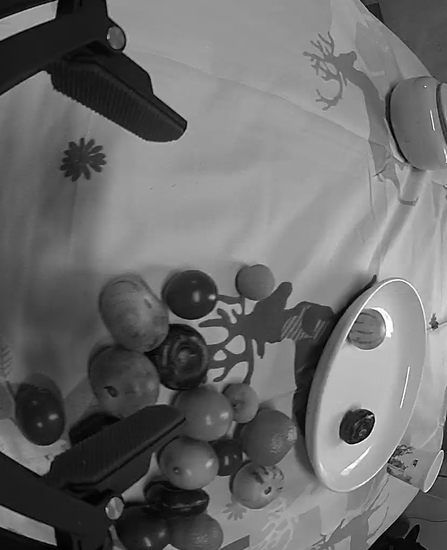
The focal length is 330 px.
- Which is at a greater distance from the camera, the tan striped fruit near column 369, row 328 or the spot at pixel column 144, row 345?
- the tan striped fruit near column 369, row 328
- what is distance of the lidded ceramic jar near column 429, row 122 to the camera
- 319 millimeters
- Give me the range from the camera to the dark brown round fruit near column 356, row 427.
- 308 millimeters
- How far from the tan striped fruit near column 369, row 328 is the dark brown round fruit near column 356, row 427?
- 116 millimeters
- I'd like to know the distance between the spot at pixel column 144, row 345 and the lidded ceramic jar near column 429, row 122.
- 400 millimeters
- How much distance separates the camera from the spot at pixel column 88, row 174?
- 172 millimeters
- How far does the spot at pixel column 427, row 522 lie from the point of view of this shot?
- 909 millimeters
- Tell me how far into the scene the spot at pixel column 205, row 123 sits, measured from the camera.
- 212 millimeters
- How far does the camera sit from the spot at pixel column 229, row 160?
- 227 millimeters
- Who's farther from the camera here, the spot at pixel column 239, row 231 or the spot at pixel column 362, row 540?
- the spot at pixel column 362, row 540
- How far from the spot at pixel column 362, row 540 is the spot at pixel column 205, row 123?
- 617 millimeters
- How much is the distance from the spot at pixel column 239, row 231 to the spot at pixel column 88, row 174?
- 114 millimeters
